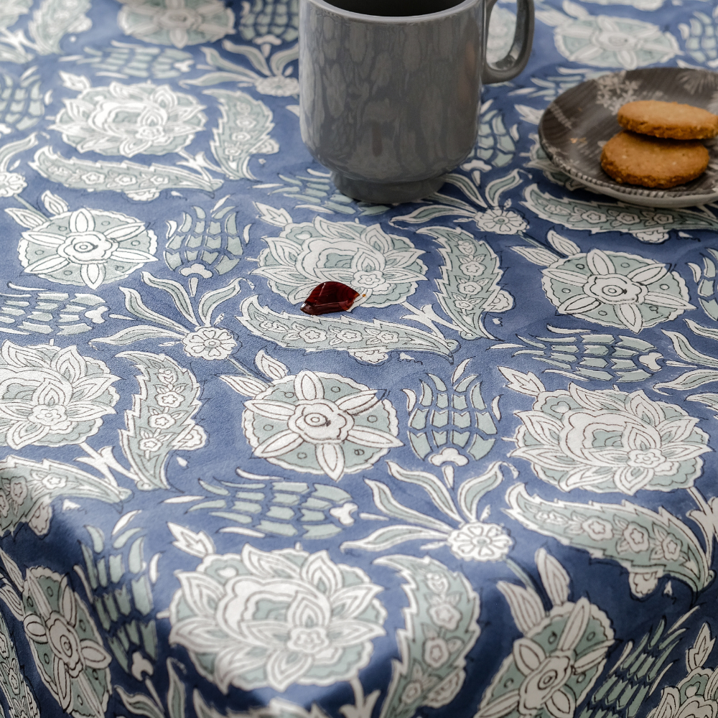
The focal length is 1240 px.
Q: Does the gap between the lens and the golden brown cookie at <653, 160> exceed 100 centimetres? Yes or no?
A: no
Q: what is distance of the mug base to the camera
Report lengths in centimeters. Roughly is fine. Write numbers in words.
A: sixty-one centimetres
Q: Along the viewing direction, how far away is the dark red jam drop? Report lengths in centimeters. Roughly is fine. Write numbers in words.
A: fifty-six centimetres
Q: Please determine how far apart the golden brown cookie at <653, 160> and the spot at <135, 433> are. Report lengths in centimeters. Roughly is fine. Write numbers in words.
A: twenty-nine centimetres
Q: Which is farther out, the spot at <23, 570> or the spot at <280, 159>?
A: the spot at <280, 159>
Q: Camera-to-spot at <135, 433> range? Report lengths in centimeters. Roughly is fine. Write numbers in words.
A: forty-nine centimetres
